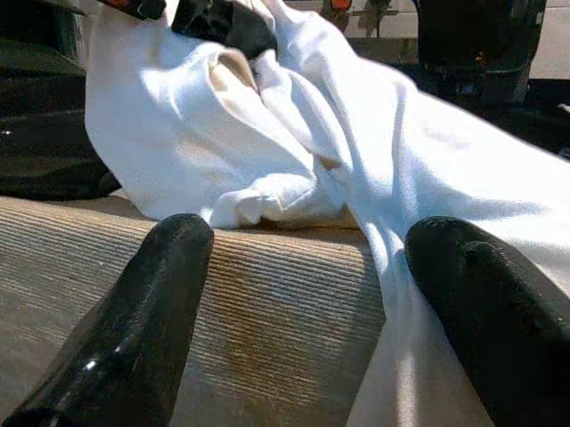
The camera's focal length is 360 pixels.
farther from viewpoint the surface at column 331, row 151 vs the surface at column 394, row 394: the surface at column 331, row 151
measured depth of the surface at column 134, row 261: 72 millimetres
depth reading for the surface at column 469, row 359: 75 millimetres
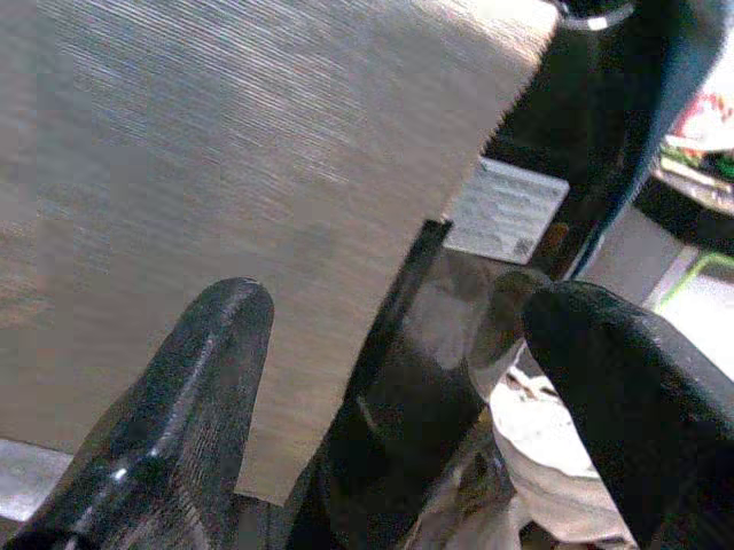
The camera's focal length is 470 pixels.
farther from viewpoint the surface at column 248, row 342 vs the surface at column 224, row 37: the surface at column 224, row 37
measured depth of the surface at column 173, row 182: 204 millimetres
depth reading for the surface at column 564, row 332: 89 millimetres
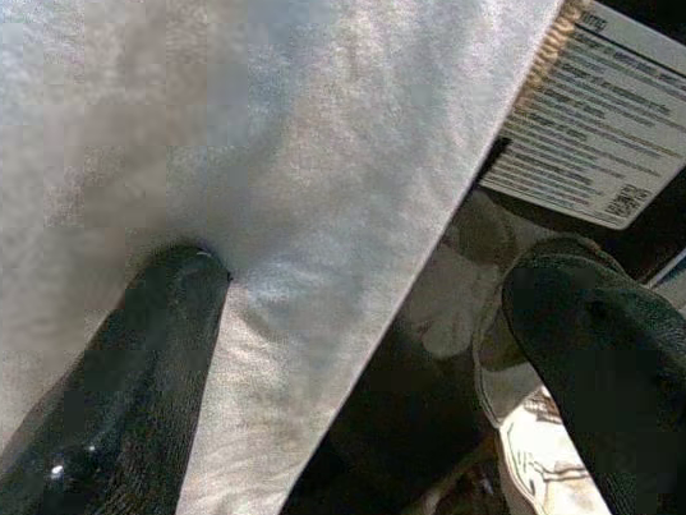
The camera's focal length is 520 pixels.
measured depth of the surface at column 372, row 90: 83 millimetres
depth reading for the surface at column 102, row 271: 95 millimetres
